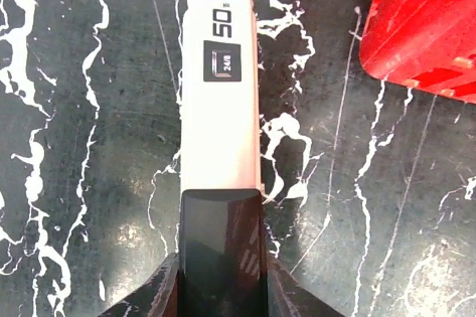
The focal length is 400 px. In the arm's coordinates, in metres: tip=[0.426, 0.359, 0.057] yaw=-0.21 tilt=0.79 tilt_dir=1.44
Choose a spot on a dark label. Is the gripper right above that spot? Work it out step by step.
Dark label: pixel (221, 56)
Going straight down, the gripper lands at: (224, 265)
Offset right in the image ≈ 0.001 m
Offset up in the image ≈ 0.074 m
Image right, in the arm's axes = (cos(yaw), sin(yaw)) = (cos(-0.21), sin(-0.21)) = (0.978, -0.208)
Image up, in the arm's axes = (-sin(yaw), cos(yaw)) = (0.208, 0.978)
Move = offset right * image right + offset up * image up = 0.001 * (0.978, -0.208) + 0.074 * (0.208, 0.978) = (0.016, 0.072) m
Target = tip + move = (0.426, 0.359) + (0.016, 0.072) = (0.442, 0.431) m
Distance to move = sqrt(0.016^2 + 0.072^2) = 0.074 m
Lined up (within 0.02 m)? 0.074 >= 0.02, so no
